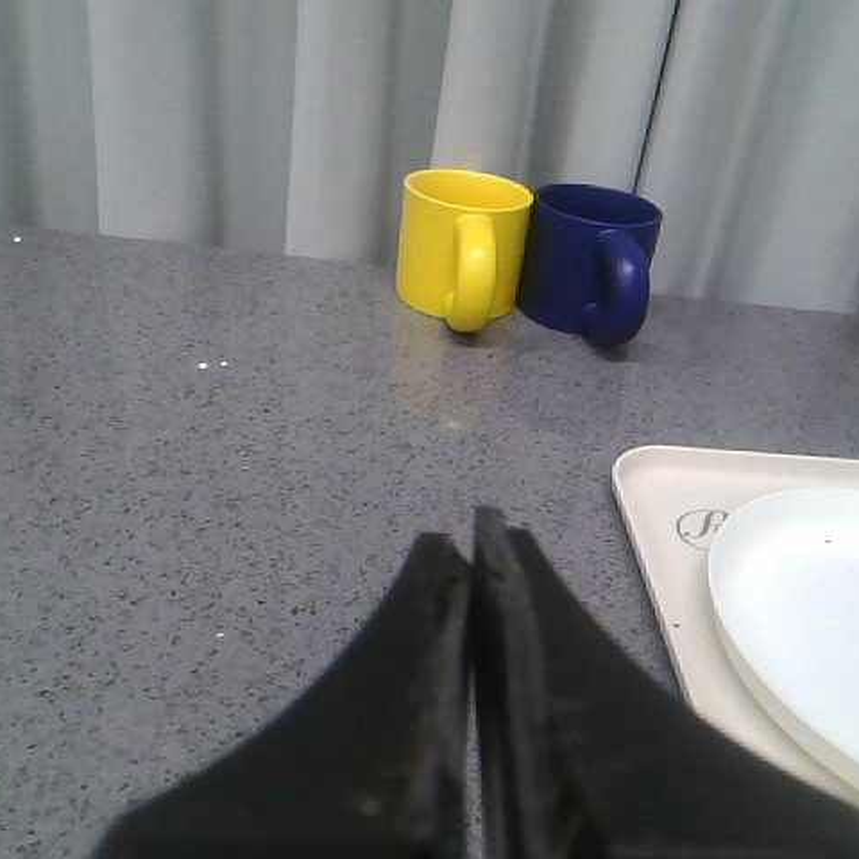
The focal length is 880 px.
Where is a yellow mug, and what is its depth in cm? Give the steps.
Position in the image: (464, 215)
Endpoints: (400, 239), (522, 260)
Span in the image = sqrt((522 - 400)**2 + (260 - 239)**2) = 124 px
Real span ~ 8.4 cm
Distance = focal length * real span / span in the image = 880 * 8.4 / 124 = 59.6 cm
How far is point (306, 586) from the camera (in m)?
0.356
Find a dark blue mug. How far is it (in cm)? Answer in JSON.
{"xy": [584, 281], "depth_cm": 58.2}
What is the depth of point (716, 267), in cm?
70.0
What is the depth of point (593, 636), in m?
0.088
